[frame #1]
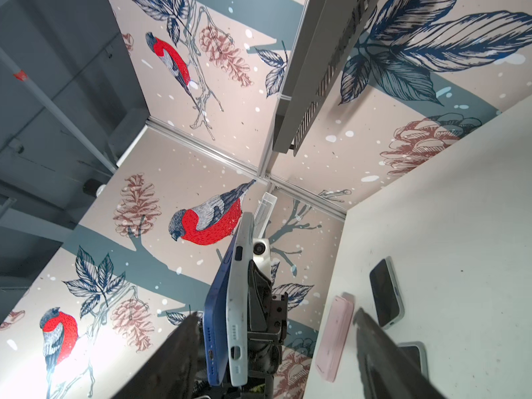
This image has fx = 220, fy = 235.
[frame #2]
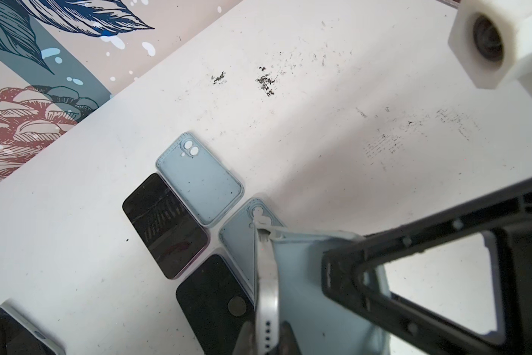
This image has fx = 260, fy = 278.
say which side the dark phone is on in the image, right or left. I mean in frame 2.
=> Left
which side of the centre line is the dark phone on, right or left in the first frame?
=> Right
